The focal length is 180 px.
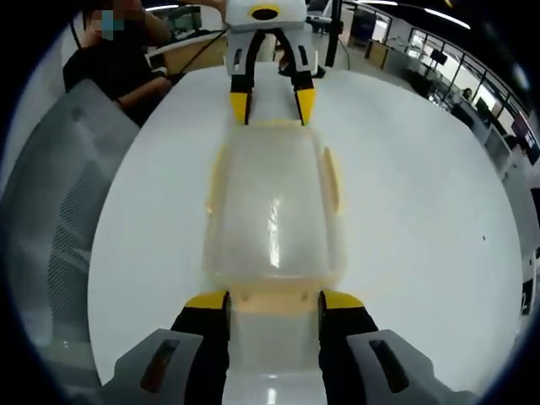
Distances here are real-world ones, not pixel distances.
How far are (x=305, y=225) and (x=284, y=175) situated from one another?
0.055 metres

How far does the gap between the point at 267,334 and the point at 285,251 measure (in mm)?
68

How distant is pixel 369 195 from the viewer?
0.165m

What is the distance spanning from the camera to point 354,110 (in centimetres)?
24.5

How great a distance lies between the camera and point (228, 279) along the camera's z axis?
126mm

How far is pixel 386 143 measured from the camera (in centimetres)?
20.9

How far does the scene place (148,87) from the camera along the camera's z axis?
45.3cm

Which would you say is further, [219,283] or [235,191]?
[235,191]

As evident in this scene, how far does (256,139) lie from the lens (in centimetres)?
19.7

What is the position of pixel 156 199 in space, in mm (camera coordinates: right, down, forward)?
(-120, -8, 159)

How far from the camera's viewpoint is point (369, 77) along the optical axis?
363mm

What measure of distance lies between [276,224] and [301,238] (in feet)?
0.079

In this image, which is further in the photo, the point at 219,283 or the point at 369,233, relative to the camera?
the point at 369,233

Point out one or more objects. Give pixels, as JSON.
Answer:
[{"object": "person", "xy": [126, 50]}, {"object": "chair", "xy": [51, 219]}]

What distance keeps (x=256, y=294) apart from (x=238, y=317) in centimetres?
2.7

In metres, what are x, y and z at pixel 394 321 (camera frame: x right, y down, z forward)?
(0.109, 0.101, 0.106)

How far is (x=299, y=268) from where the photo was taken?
13.1 centimetres

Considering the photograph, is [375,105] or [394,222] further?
[375,105]
